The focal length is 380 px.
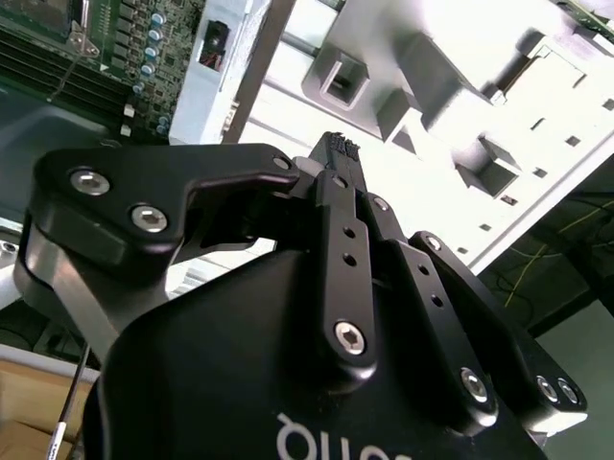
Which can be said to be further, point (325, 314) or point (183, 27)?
point (183, 27)

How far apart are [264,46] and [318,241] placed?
256 millimetres

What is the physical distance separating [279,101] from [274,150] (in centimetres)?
24.0

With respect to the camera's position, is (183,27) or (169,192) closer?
(169,192)

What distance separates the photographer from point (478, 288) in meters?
0.116

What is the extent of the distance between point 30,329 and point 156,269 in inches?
84.65

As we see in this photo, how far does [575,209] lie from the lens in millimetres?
1344

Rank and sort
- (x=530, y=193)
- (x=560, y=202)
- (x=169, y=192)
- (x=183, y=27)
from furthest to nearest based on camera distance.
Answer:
(x=560, y=202) > (x=530, y=193) > (x=183, y=27) > (x=169, y=192)

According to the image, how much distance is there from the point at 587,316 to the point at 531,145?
164.3 cm

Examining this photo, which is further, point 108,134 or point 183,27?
point 108,134

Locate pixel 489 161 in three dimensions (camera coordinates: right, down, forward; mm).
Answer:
(181, -66, 371)

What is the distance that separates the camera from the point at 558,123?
0.349 meters

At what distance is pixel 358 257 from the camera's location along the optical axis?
9.4 cm

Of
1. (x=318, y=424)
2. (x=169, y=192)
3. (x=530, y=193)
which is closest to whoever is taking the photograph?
(x=318, y=424)

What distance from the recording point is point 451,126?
205 mm

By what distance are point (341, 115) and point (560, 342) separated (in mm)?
1843

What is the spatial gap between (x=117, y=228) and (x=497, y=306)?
0.105m

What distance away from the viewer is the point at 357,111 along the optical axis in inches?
13.62

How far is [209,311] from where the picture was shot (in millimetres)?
69

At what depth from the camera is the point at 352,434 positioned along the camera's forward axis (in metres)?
0.064

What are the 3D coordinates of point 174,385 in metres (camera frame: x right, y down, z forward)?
(-0.019, 0.023, 0.056)

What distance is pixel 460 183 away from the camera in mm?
394

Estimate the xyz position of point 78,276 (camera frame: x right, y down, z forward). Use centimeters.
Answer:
(-4.3, 0.9, 7.1)
